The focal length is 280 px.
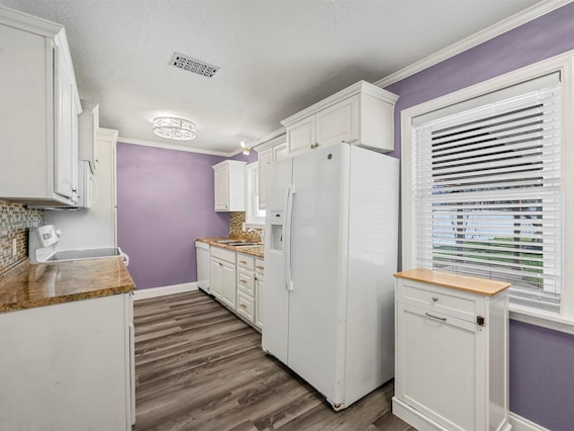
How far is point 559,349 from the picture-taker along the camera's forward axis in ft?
5.23

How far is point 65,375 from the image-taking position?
132cm

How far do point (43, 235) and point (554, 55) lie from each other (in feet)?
12.4

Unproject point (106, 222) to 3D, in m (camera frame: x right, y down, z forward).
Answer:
(-2.10, 0.08, 3.18)

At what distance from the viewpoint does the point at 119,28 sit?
174 cm

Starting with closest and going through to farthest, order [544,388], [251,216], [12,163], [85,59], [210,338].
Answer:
[12,163] → [544,388] → [85,59] → [210,338] → [251,216]

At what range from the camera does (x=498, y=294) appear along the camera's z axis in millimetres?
1582

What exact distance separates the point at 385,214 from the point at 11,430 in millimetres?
2395

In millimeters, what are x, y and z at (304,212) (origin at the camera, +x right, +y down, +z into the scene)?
(133, -19, 2136)

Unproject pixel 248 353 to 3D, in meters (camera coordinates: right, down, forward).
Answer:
(-0.37, 1.32, 2.65)

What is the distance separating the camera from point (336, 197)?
1887 millimetres

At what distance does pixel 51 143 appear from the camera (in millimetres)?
1270

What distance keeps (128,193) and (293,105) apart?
289 cm

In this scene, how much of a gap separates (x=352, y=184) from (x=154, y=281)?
375cm

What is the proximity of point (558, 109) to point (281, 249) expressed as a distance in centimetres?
195

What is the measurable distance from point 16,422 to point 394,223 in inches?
97.0

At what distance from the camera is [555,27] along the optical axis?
1.59 m

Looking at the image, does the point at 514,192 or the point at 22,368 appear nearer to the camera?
the point at 22,368

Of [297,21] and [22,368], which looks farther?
[297,21]

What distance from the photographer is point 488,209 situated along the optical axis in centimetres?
187

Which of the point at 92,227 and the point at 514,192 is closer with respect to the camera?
the point at 514,192

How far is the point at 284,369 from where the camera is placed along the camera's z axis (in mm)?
2387

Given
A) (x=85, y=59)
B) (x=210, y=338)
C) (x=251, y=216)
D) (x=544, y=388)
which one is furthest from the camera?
(x=251, y=216)
